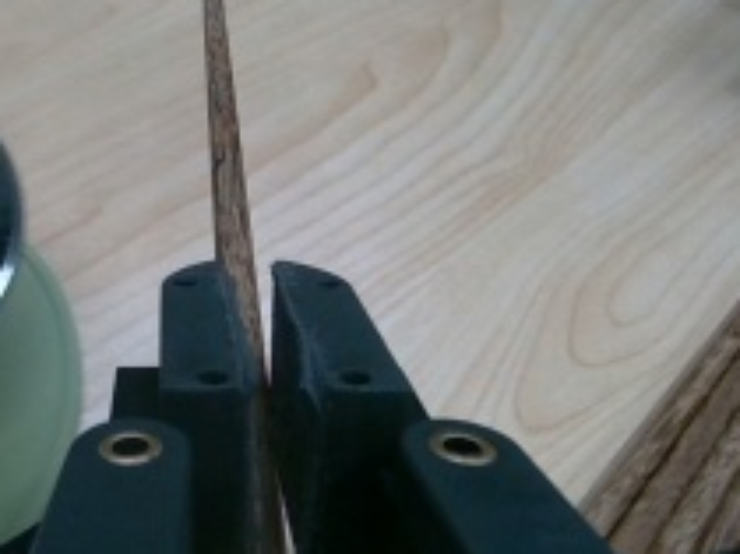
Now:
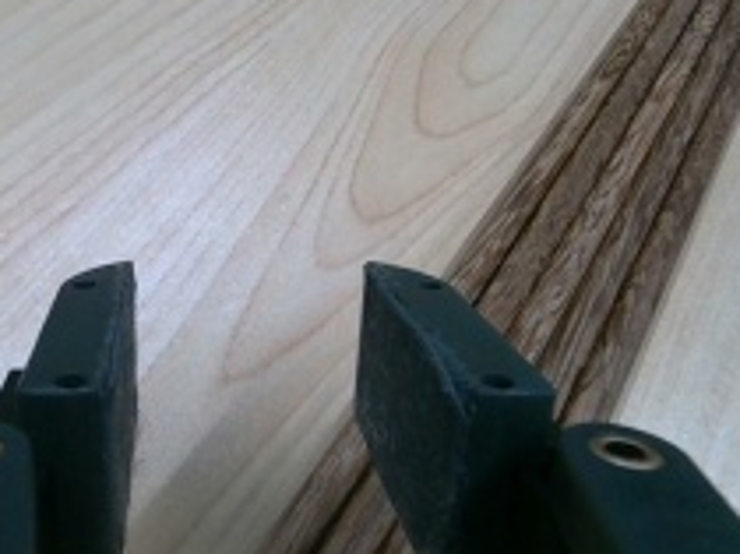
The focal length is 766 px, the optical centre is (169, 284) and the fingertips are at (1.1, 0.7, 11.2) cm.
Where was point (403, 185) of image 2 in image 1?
[558, 404]
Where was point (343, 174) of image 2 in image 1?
[508, 388]
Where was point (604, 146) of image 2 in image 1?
[734, 396]
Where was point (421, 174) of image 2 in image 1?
[573, 397]
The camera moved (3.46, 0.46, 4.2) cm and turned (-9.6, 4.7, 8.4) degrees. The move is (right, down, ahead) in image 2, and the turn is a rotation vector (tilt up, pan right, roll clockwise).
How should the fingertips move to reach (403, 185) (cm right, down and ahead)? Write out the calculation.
Same point in image 1: (558, 404)
Lens distortion: small
Corrected for the turn = (558, 404) rotated by (9.6, -4.7, -8.4) degrees = (483, 222)
Parallax in x = 483 - 403 = 80 px
Pixels from centre = 483 - 169 = 314 px
Depth = (focal length * move right - pixels from centre * move ahead) / parallax = (766 * 3.46 - 314 * 4.2) / 80 = (2650.36 - 1318.8) / 80 = 1331.56 / 80 = 16.6 cm
Right of the camera = (x - centre x) * depth / focal length = (403 - 169) * 16.6 / 766 = 5.1 cm
Down from the camera = (y - centre y) * depth / focal length = (185 - 284) * 16.6 / 766 = -2.1 cm
From the fingertips = (right, down, depth) - fingertips = (5.1, -2.1, 16.6) - (1.1, 0.7, 11.2) = (4.0, -2.8, 5.4) cm
If I closed now, would that point be between the fingertips? no
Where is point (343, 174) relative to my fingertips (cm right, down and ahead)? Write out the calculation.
Same point in image 1: (508, 388)
Lens distortion: small
Corrected for the turn = (508, 388) rotated by (9.6, -4.7, -8.4) degrees = (436, 214)
Parallax in x = 436 - 343 = 93 px
Pixels from centre = 436 - 169 = 267 px
Depth = (focal length * move right - pixels from centre * move ahead) / parallax = (766 * 3.46 - 267 * 4.2) / 93 = (2650.36 - 1121.4) / 93 = 1528.96 / 93 = 16.4 cm
Right of the camera = (x - centre x) * depth / focal length = (343 - 169) * 16.4 / 766 = 3.7 cm
Down from the camera = (y - centre y) * depth / focal length = (174 - 284) * 16.4 / 766 = -2.4 cm
From the fingertips = (right, down, depth) - fingertips = (3.7, -2.4, 16.4) - (1.1, 0.7, 11.2) = (2.6, -3.1, 5.2) cm
If I closed now, would that point be between the fingertips? no
